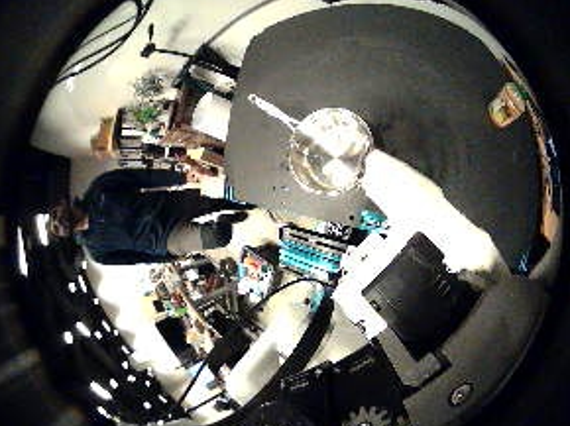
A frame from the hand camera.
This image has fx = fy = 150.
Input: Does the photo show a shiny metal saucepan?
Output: yes
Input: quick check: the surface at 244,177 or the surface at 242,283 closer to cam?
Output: The surface at 244,177 is nearer the lens.
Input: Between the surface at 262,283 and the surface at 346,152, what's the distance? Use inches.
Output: It's about 49.8 in.
